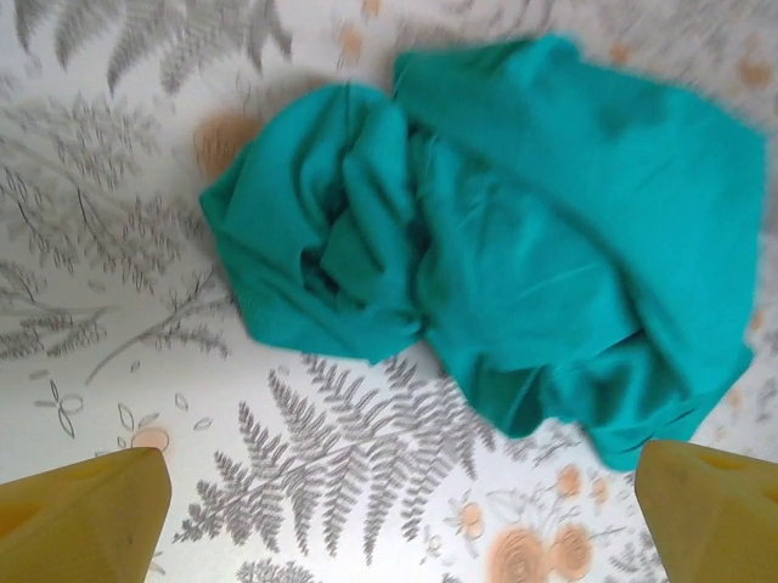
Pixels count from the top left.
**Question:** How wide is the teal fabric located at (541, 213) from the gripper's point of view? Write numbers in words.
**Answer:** Twenty-two centimetres

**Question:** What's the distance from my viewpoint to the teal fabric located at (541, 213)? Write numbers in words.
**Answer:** Eighteen centimetres

